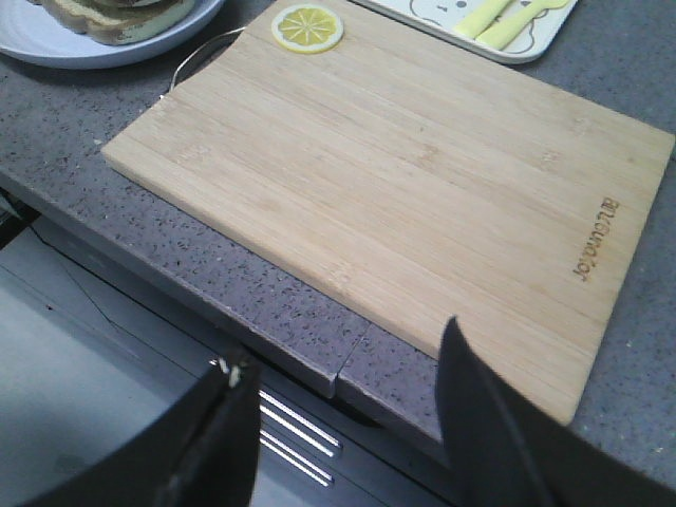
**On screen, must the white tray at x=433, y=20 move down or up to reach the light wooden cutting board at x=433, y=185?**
Down.

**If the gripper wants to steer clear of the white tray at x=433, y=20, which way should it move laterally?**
Left.

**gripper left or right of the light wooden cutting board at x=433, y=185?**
Left.

